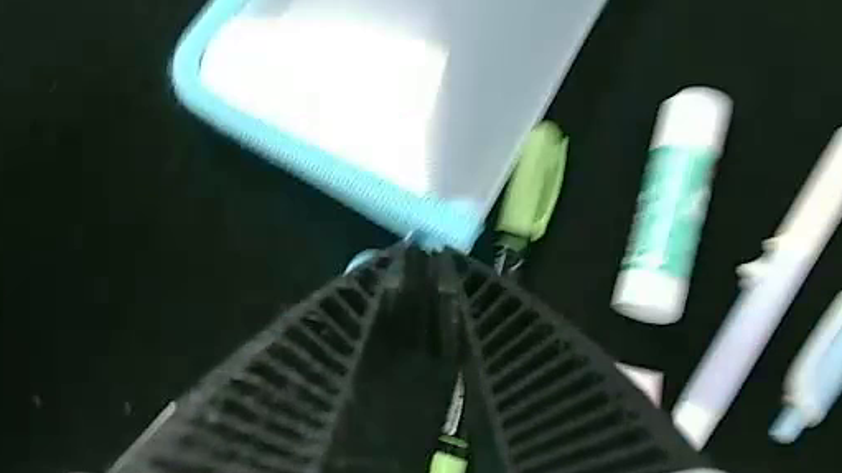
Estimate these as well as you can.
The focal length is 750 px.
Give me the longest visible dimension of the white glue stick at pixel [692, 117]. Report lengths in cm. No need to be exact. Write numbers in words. nine centimetres
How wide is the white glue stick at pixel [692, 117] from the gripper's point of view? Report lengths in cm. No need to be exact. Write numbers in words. two centimetres
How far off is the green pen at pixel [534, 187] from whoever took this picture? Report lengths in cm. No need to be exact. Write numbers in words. twenty-six centimetres
